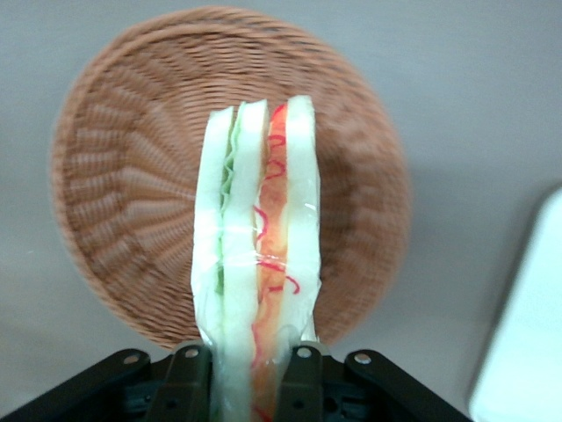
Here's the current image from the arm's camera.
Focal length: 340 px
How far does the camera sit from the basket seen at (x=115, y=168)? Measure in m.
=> 0.314 meters from the camera.
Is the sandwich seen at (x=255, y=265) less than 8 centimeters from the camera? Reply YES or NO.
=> NO
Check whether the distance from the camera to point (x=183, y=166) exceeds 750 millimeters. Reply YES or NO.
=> NO
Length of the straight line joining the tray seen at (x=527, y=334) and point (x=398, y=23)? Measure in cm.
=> approx 30.4 centimeters
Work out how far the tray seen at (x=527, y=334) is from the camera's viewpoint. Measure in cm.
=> About 32.1 centimeters from the camera.
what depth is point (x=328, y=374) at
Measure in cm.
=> Estimated at 10.8 centimeters.
